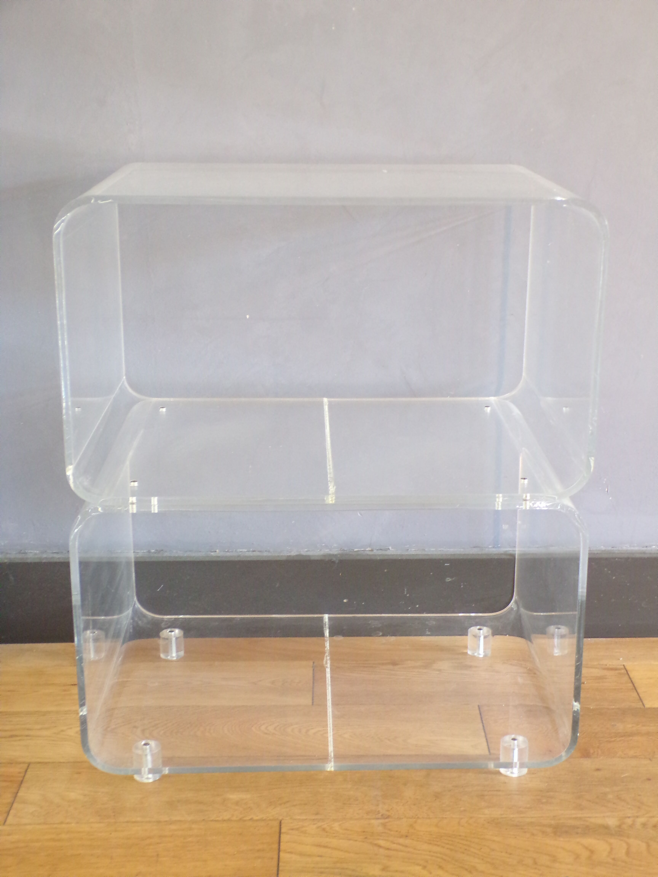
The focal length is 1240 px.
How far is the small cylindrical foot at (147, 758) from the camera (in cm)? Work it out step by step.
Endpoints: (147, 739), (147, 782)
Actual span: about 5.4 cm
Apparent span = 782 - 739 = 43 px
Distance from the camera = focal length * actual span / apparent span = 1240 * 5.4 / 43 = 155.7 cm
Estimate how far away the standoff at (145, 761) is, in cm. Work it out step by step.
Endpoints: (147, 739), (147, 782)
Actual span: about 5.4 cm
Apparent span = 782 - 739 = 43 px
Distance from the camera = focal length * actual span / apparent span = 1240 * 5.4 / 43 = 155.7 cm
